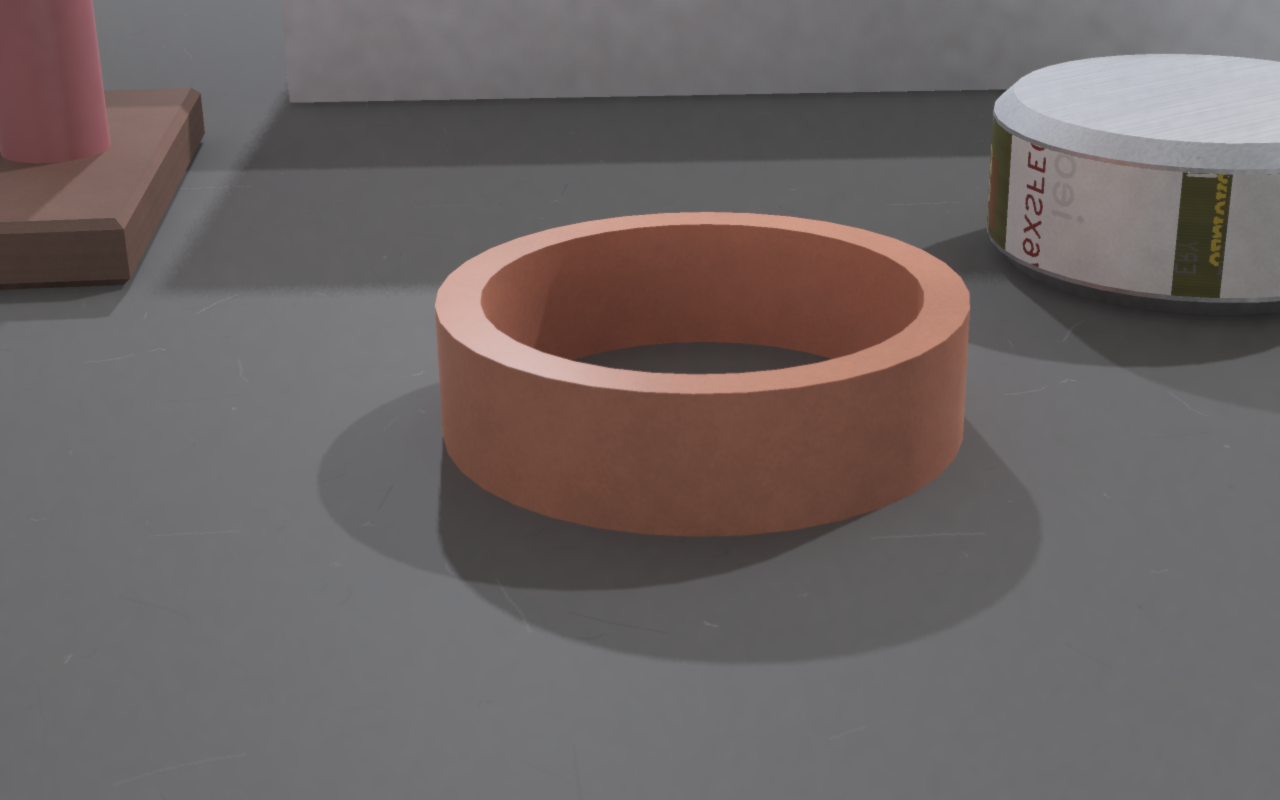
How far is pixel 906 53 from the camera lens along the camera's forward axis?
550 millimetres

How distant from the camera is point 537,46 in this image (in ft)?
1.797

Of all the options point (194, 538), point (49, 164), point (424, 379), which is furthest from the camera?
point (49, 164)

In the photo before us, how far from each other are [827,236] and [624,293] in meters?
0.041

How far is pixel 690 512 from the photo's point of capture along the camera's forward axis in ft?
0.969

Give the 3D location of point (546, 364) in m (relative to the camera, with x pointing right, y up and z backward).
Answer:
(-0.015, 0.006, -0.299)

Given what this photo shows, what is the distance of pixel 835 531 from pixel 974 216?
167 mm

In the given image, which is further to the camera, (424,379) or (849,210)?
(849,210)

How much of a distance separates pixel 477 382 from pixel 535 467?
0.67 inches

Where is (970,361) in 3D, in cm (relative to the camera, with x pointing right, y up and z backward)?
(6.2, 0.7, -36.2)

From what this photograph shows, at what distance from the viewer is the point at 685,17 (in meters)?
0.545

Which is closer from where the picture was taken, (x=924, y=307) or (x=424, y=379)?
(x=924, y=307)

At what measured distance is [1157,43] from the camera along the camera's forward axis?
1.802 feet

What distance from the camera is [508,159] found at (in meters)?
0.497

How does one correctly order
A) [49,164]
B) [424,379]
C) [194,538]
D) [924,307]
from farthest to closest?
[49,164] > [424,379] > [924,307] > [194,538]

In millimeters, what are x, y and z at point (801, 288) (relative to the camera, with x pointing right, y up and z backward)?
(31, 21, -364)

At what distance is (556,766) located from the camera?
0.239 metres

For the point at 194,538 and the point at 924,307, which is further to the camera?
the point at 924,307

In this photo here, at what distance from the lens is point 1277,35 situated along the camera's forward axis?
0.549 meters

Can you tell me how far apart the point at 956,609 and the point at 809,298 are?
102 millimetres

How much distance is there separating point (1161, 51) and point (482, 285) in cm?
29.1

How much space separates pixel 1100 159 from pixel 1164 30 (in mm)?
192

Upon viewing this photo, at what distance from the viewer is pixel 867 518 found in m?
0.302
